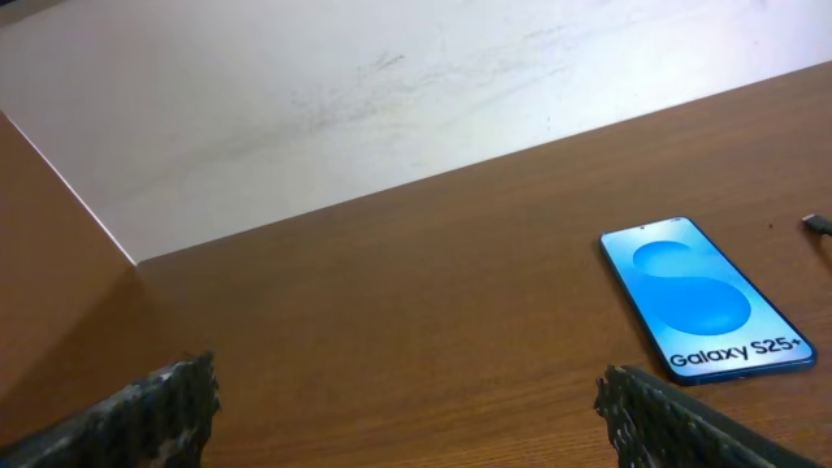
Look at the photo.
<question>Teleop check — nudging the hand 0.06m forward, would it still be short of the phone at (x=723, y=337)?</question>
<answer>Yes.</answer>
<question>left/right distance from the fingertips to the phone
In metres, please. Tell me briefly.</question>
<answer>About 0.189m right.</answer>
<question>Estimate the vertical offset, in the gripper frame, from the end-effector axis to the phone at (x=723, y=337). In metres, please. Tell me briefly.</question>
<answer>It's 0.098m down in the gripper's frame.</answer>
